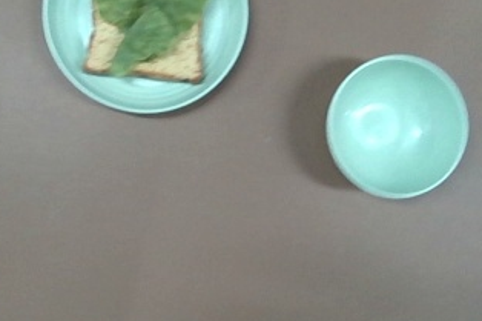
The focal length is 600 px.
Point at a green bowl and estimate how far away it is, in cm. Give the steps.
Location: (398, 112)
Edge pixels: (327, 126), (468, 126)
Size in pixels = 468 − 327 = 141 px
Actual size ≈ 13.3 cm
Distance = focal length × actual size / size in pixels = 600 × 13.3 / 141 = 56.6 cm
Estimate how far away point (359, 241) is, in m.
0.611
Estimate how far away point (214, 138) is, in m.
0.605
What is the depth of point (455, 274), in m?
0.615
